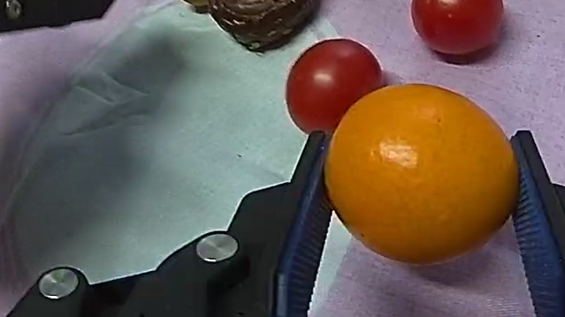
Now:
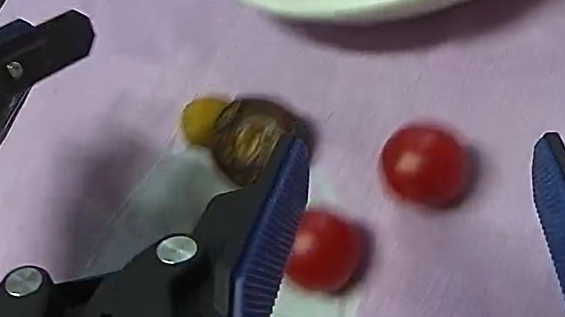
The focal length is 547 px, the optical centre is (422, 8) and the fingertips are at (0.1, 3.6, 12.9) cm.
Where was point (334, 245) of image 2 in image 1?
[355, 83]
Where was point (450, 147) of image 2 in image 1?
out of view
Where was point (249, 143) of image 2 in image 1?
out of view
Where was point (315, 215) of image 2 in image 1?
[335, 44]
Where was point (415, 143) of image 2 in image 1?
out of view
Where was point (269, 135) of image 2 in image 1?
out of view
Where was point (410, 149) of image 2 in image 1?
out of view
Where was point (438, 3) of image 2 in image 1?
out of view
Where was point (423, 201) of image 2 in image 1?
[450, 49]
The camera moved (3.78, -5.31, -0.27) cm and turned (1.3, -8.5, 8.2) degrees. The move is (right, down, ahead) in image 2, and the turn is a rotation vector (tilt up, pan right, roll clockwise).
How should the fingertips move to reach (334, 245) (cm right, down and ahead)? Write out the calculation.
Match in image 1: (355, 83)
Lens distortion: too large to triangulate
Depth by eye ≈ 16.2 cm
Right of the camera ≈ -2.8 cm
Down from the camera ≈ 7.6 cm
From the fingertips = (right, down, depth) - fingertips = (-2.8, 7.6, 16.2) - (0.1, 3.6, 12.9) = (-2.9, 4.0, 3.3) cm
Between the fingers? no
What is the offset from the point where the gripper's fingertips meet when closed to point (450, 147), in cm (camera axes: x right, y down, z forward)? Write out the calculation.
Match in image 1: out of view, so can't triangulate
Depth by eye ≈ 17.1 cm
Right of the camera ≈ 0.9 cm
Down from the camera ≈ 4.5 cm
From the fingertips = (right, down, depth) - fingertips = (0.9, 4.5, 17.1) - (0.1, 3.6, 12.9) = (0.8, 0.9, 4.2) cm
Between the fingers? no
